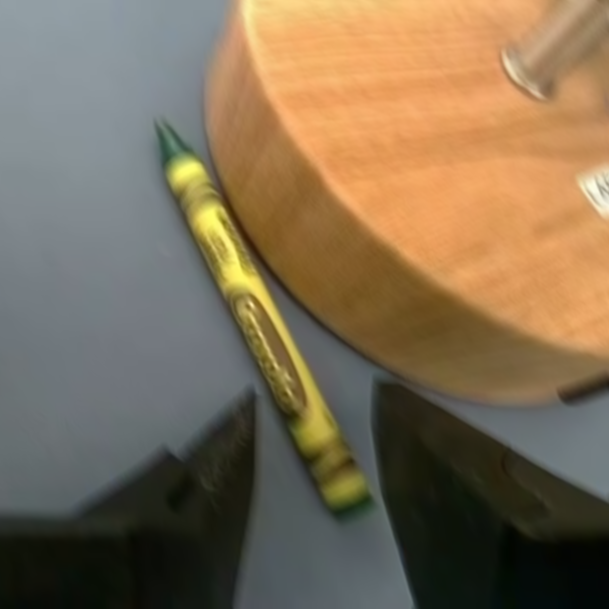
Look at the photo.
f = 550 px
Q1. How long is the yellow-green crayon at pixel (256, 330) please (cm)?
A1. 9.0 centimetres

